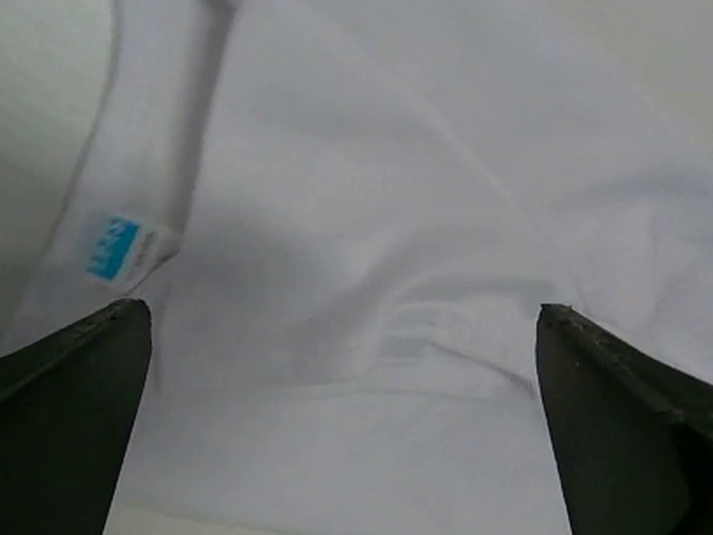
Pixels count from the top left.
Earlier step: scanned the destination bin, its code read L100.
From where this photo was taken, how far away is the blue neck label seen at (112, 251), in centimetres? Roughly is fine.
21 centimetres

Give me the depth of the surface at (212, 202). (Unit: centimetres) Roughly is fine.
22 centimetres

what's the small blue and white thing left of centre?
A label or tag

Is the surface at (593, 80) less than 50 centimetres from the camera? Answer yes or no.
yes

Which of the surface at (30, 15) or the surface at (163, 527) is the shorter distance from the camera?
the surface at (30, 15)

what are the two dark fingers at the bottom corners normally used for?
They're used for gripping and picking things up.

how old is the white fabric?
I can't tell its age from a photo.

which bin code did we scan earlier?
The scanned bin code was L100.

